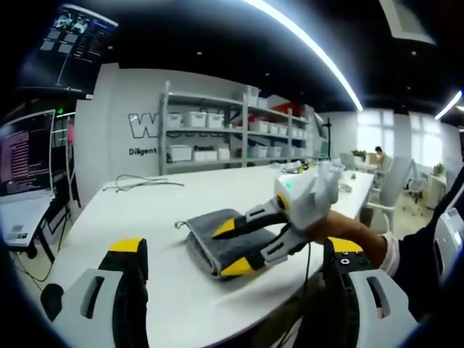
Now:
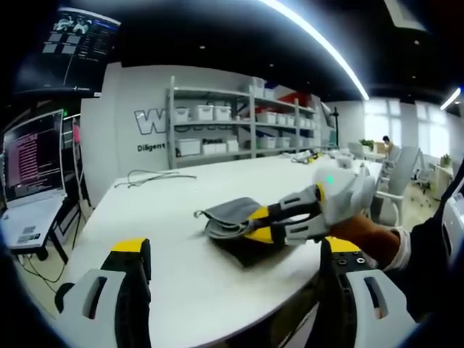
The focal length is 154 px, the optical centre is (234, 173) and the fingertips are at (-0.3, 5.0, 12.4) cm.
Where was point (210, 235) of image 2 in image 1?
[190, 246]
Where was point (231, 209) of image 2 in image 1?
[212, 221]
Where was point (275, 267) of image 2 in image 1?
[258, 281]
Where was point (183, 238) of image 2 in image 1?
[164, 248]
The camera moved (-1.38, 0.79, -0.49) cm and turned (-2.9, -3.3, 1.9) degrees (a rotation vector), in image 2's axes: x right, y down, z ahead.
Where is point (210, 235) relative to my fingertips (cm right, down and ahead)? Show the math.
In image 1: (190, 246)
Lens distortion: too large to triangulate
Depth ≈ 31.1 cm
Right of the camera ≈ -5.3 cm
Down from the camera ≈ 13.2 cm
Offset = (right, down, depth) - fingertips = (-5.3, 13.2, 31.1) - (-0.3, 5.0, 12.4) = (-5.0, 8.2, 18.7) cm
Would the fingertips close on that exact spot? no
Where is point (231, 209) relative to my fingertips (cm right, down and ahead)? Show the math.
In image 1: (212, 221)
Lens distortion: small
With the camera's turn undone = (212, 221) rotated by (2.9, 3.3, -1.9) degrees = (223, 213)
Parallax in x = 223 - 231 = -8 px, too small to triangulate
Depth ≈ 37.3 cm
Right of the camera ≈ -0.8 cm
Down from the camera ≈ 8.9 cm
Offset = (right, down, depth) - fingertips = (-0.8, 8.9, 37.3) - (-0.3, 5.0, 12.4) = (-0.5, 3.9, 24.9) cm
Would the fingertips close on that exact spot? no
